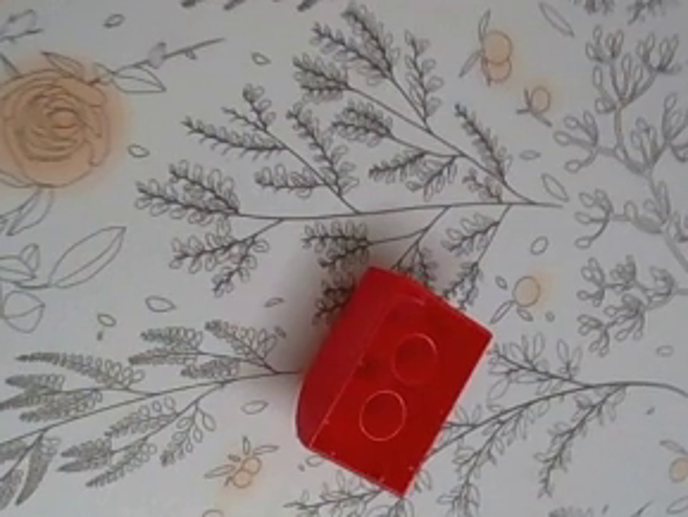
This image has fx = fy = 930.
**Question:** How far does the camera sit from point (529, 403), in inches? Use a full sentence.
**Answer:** The estimated depth of point (529, 403) from the camera is 10.8 in.

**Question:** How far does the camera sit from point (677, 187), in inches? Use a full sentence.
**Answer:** The estimated depth of point (677, 187) from the camera is 11.4 in.

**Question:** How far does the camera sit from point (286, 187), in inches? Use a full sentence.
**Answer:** The estimated depth of point (286, 187) from the camera is 9.2 in.

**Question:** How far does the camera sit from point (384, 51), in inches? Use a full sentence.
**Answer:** The estimated depth of point (384, 51) from the camera is 9.5 in.

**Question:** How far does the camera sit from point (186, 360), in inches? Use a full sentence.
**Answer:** The estimated depth of point (186, 360) from the camera is 9.0 in.

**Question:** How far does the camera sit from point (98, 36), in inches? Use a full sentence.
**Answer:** The estimated depth of point (98, 36) from the camera is 8.3 in.

